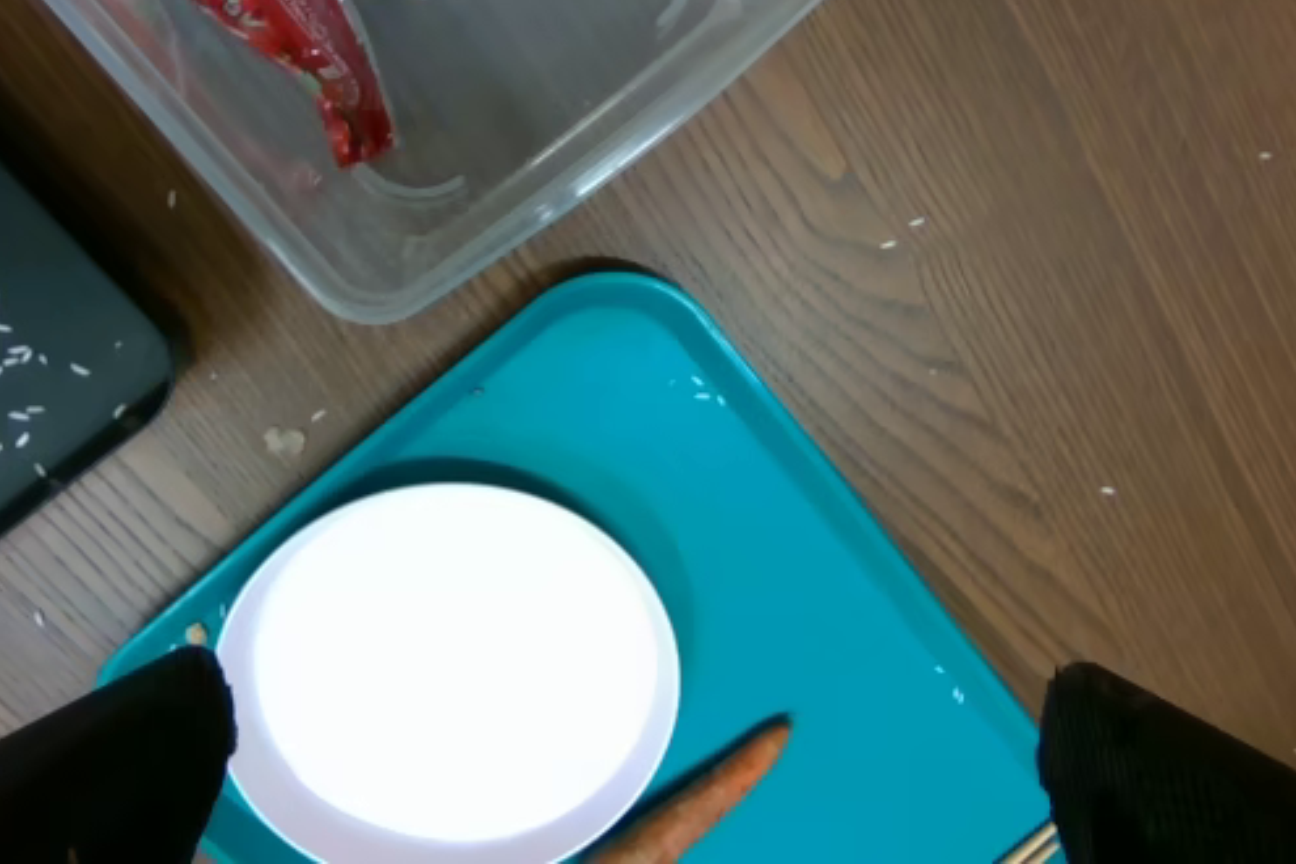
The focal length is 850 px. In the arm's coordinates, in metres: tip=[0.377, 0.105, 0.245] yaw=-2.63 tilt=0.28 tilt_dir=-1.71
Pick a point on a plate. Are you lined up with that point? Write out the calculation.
Plate: at (449, 668)
Going straight down, the gripper lands at: (528, 338)
Gap right in the picture ~ -0.036 m
Gap up in the picture ~ -0.139 m
Picture right, in the arm's axes = (cos(yaw), sin(yaw)) = (cos(-2.63), sin(-2.63)) = (-0.872, -0.490)
Picture up, in the arm's axes = (-sin(yaw), cos(yaw)) = (0.490, -0.872)
Move = gap right * picture right + gap up * picture up = -0.036 * (-0.872, -0.490) + (-0.139) * (0.490, -0.872) = (-0.037, 0.139) m
Goal = tip + move = (0.377, 0.105) + (-0.037, 0.139) = (0.340, 0.244) m
Distance to move = sqrt((-0.037)**2 + 0.139**2) = 0.144 m
Lined up (within 0.02 m)? 0.144 >= 0.02, so no
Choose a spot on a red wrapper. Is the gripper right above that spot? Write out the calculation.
Red wrapper: at (284, 27)
Going straight down, the gripper lands at: (528, 338)
Gap right in the picture ~ -0.075 m
Gap up in the picture ~ 0.105 m
Picture right, in the arm's axes = (cos(yaw), sin(yaw)) = (cos(-2.63), sin(-2.63)) = (-0.872, -0.490)
Picture up, in the arm's axes = (-sin(yaw), cos(yaw)) = (0.490, -0.872)
Move = gap right * picture right + gap up * picture up = -0.075 * (-0.872, -0.490) + 0.105 * (0.490, -0.872) = (0.117, -0.055) m
Goal = tip + move = (0.377, 0.105) + (0.117, -0.055) = (0.494, 0.050) m
Distance to move = sqrt(0.117**2 + (-0.055)**2) = 0.129 m
Lined up (within 0.02 m)? 0.129 >= 0.02, so no
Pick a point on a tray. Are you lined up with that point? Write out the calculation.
Tray: at (846, 551)
Going straight down, the gripper lands at: (528, 338)
Gap right in the picture ~ 0.139 m
Gap up in the picture ~ -0.099 m
Picture right, in the arm's axes = (cos(yaw), sin(yaw)) = (cos(-2.63), sin(-2.63)) = (-0.872, -0.490)
Picture up, in the arm's axes = (-sin(yaw), cos(yaw)) = (0.490, -0.872)
Move = gap right * picture right + gap up * picture up = 0.139 * (-0.872, -0.490) + (-0.099) * (0.490, -0.872) = (-0.170, 0.018) m
Goal = tip + move = (0.377, 0.105) + (-0.170, 0.018) = (0.207, 0.123) m
Distance to move = sqrt((-0.170)**2 + 0.018**2) = 0.171 m
Lined up (within 0.02 m)? 0.171 >= 0.02, so no
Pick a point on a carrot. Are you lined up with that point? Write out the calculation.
Carrot: at (705, 794)
Going straight down, the gripper lands at: (528, 338)
Gap right in the picture ~ 0.074 m
Gap up in the picture ~ -0.207 m
Picture right, in the arm's axes = (cos(yaw), sin(yaw)) = (cos(-2.63), sin(-2.63)) = (-0.872, -0.490)
Picture up, in the arm's axes = (-sin(yaw), cos(yaw)) = (0.490, -0.872)
Move = gap right * picture right + gap up * picture up = 0.074 * (-0.872, -0.490) + (-0.207) * (0.490, -0.872) = (-0.166, 0.144) m
Goal = tip + move = (0.377, 0.105) + (-0.166, 0.144) = (0.211, 0.249) m
Distance to move = sqrt((-0.166)**2 + 0.144**2) = 0.220 m
Lined up (within 0.02 m)? 0.220 >= 0.02, so no
